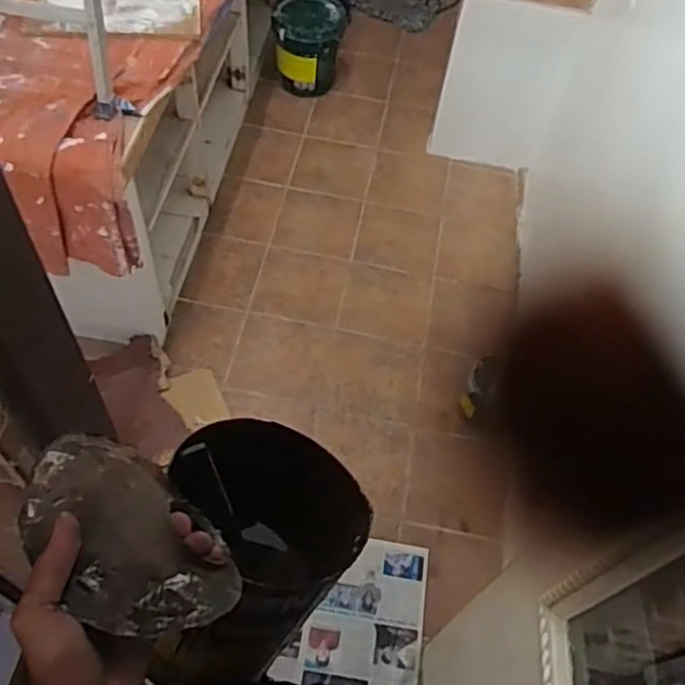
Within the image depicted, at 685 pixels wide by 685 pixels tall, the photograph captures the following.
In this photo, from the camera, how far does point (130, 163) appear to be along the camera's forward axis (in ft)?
5.776

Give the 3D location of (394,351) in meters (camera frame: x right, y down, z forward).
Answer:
(0.186, 0.033, 2.486)

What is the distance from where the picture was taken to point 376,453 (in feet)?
7.337

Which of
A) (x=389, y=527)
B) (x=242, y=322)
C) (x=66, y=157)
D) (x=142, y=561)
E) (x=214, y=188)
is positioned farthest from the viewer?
(x=214, y=188)

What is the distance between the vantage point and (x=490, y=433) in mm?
2319

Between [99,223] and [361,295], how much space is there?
3.685 feet

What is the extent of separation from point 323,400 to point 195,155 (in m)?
1.099

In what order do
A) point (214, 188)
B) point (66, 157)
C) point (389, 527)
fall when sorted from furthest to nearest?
1. point (214, 188)
2. point (389, 527)
3. point (66, 157)

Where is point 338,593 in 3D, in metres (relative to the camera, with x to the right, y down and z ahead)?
(-0.012, 0.726, 1.993)

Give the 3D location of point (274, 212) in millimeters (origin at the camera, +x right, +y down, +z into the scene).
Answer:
(-283, -544, 2877)

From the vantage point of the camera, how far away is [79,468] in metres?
0.450

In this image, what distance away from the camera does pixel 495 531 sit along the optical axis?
2.185 m

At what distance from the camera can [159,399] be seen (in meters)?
2.285

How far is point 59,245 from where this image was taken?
1.795 m

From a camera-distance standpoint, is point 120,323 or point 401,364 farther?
point 401,364

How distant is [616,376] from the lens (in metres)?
1.911

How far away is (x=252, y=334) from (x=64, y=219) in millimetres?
853

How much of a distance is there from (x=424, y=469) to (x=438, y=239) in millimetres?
1025

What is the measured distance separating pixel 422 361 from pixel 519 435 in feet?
1.596

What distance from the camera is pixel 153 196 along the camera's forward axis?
2204 millimetres

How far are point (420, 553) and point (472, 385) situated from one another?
23.96 inches

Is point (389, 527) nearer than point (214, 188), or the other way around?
point (389, 527)

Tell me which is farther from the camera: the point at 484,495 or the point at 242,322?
the point at 242,322
